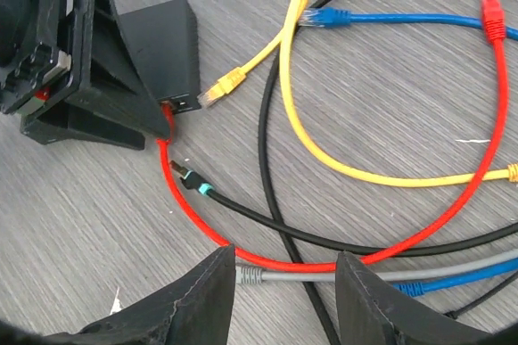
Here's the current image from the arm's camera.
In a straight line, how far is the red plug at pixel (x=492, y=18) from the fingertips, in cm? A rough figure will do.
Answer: 26 cm
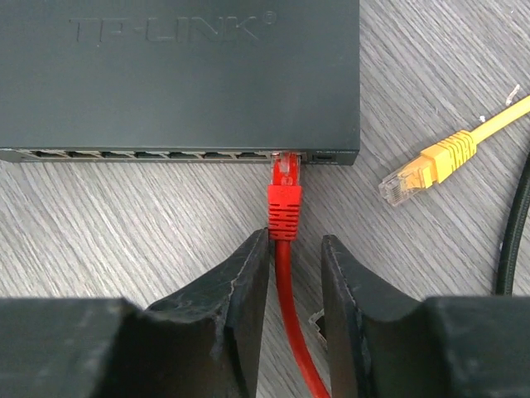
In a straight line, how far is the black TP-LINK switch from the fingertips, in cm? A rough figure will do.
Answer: 9 cm
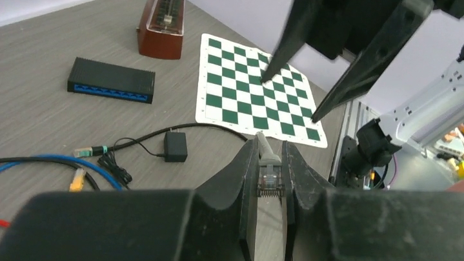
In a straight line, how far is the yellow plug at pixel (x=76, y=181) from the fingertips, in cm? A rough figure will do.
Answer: 38 cm
